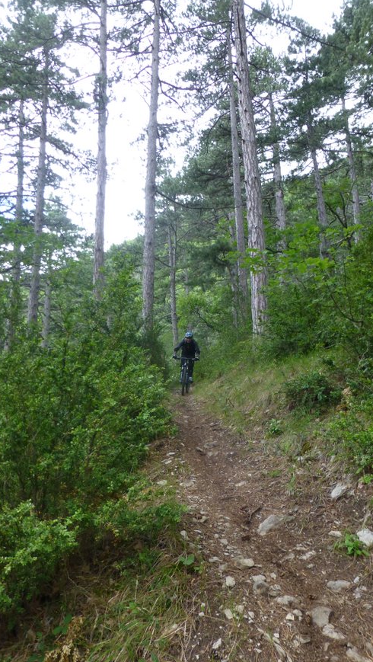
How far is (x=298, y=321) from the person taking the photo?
5.93 metres

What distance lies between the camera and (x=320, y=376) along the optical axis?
429 cm

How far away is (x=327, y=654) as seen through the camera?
71.3 inches

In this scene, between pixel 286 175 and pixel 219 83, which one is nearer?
pixel 219 83

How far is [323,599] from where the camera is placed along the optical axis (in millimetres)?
2169

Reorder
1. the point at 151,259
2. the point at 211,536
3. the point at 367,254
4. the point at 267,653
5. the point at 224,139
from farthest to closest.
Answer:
the point at 224,139 > the point at 151,259 > the point at 367,254 > the point at 211,536 > the point at 267,653

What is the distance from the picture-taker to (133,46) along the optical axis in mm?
12532

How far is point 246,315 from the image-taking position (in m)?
10.6

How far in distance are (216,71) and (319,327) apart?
33.6 ft

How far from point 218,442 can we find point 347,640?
3352 millimetres

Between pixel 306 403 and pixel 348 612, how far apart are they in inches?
97.4

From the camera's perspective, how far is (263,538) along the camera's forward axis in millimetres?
2821

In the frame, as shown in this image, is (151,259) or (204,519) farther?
(151,259)

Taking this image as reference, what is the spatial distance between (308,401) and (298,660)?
2.81 m

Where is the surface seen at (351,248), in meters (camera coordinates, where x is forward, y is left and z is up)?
(5.37, -2.53, 1.26)

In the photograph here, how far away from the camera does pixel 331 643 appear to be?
186cm

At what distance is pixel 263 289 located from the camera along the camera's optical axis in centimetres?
717

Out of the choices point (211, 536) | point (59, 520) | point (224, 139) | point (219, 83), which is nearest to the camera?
point (59, 520)

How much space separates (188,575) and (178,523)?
0.57 metres

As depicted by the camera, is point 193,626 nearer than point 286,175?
Yes

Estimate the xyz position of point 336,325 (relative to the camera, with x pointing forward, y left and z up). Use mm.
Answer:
(4307, -1856, 63)

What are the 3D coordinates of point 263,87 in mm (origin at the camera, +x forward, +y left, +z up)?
(14536, -3193, 10048)

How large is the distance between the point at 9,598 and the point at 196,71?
15.5 metres
